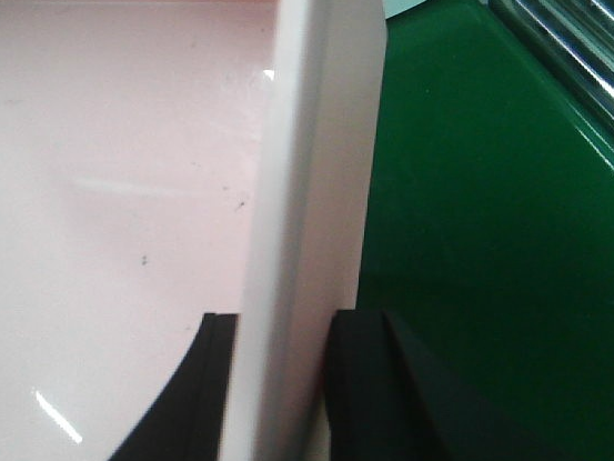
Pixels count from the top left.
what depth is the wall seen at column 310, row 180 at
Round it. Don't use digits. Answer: Ten centimetres.
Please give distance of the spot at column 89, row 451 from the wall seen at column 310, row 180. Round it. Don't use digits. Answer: Fifteen centimetres.
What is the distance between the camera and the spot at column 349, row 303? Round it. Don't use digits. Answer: Fifteen centimetres.
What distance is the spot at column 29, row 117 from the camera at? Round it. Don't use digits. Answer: Twenty-one centimetres.
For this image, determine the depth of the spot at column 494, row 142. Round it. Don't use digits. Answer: Thirty-nine centimetres.
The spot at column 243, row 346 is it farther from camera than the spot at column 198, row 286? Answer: Nope.
